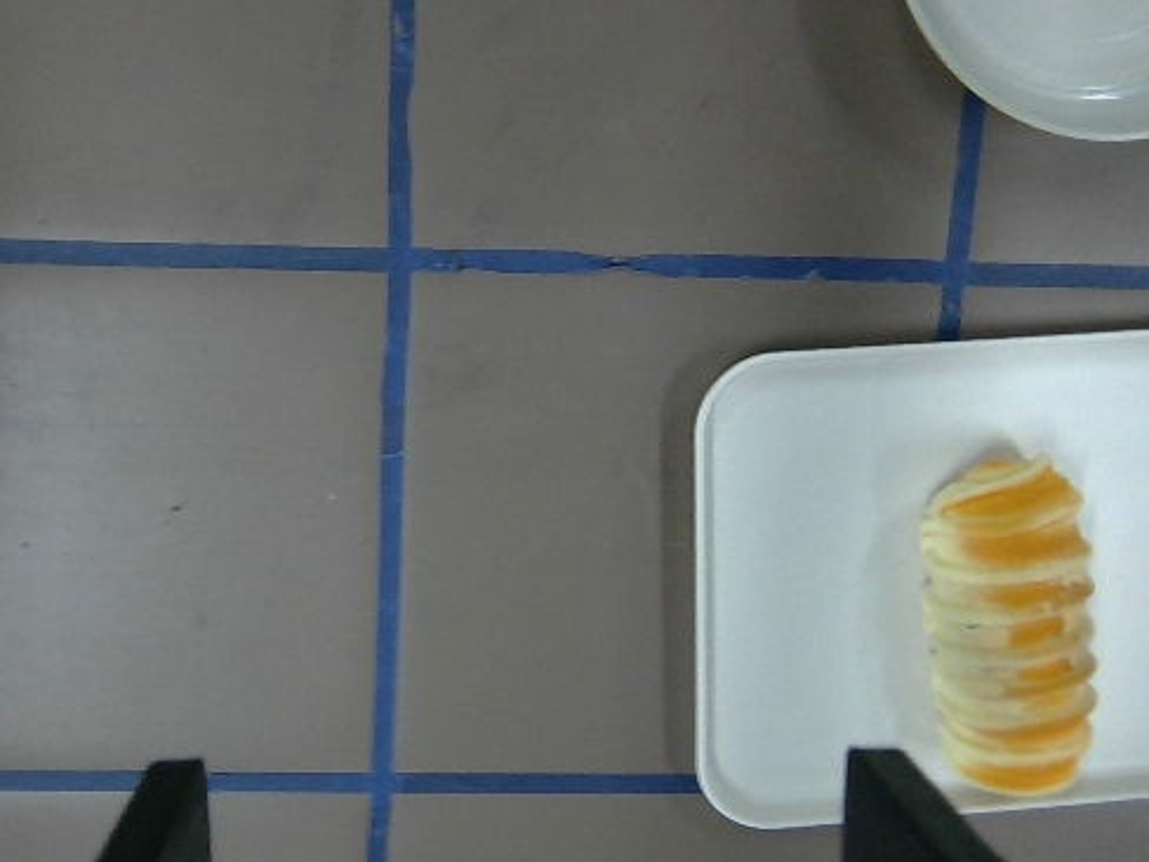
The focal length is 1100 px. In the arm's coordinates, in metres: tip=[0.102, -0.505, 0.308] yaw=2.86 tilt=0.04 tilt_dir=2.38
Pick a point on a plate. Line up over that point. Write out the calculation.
Plate: pixel (822, 446)
Where the gripper would land: (443, 427)
Error right in the image ≈ 0.165 m
Error up in the image ≈ -0.014 m
Image right, in the arm's axes = (cos(yaw), sin(yaw)) = (cos(2.86), sin(2.86)) = (-0.961, 0.278)
Image up, in the arm's axes = (-sin(yaw), cos(yaw)) = (-0.278, -0.961)
Move = error right × image right + error up × image up = 0.165 × (-0.961, 0.278) + (-0.014) × (-0.278, -0.961) = (-0.155, 0.059) m
Goal = tip + move = (0.102, -0.505) + (-0.155, 0.059) = (-0.053, -0.446) m
Distance to move = √((-0.155)² + 0.059²) = 0.166 m
Already lined up (within 0.02 m)? 0.166 ≥ 0.02, so no
